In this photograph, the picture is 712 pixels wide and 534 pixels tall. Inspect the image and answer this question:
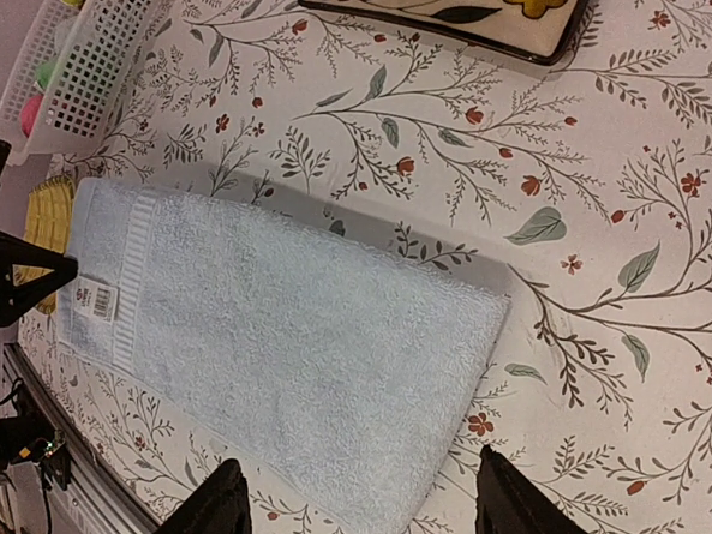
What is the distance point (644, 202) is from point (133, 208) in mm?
343

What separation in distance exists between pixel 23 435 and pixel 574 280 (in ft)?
2.144

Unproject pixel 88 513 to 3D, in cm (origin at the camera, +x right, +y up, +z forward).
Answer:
(-35.0, -32.0, 38.7)

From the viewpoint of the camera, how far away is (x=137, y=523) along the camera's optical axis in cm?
34.1

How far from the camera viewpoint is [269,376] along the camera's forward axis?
10.11 inches

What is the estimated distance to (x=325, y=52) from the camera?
0.283 meters

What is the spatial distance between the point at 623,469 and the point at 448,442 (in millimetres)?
104

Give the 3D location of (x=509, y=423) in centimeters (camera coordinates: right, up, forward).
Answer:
(8.5, -8.7, 20.6)

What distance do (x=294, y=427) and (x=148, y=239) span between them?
7.10 inches

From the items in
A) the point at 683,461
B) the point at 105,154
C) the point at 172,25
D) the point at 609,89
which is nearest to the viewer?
the point at 683,461

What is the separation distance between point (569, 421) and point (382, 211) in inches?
6.54

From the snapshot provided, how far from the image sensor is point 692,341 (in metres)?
0.165

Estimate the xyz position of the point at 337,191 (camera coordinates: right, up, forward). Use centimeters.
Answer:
(-1.2, 5.0, 26.6)

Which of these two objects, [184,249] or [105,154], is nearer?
[184,249]

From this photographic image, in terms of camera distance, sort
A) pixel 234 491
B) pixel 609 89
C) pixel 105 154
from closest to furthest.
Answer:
pixel 234 491 → pixel 609 89 → pixel 105 154

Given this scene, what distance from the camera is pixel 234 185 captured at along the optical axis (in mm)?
307

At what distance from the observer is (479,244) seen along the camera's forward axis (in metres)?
0.223

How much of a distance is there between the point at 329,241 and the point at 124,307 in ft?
0.624

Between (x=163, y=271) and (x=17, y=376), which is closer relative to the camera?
(x=163, y=271)

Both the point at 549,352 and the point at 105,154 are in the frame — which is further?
the point at 105,154

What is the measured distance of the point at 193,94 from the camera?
1.137 ft

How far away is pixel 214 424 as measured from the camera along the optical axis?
0.277 metres

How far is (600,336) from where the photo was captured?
0.189 metres
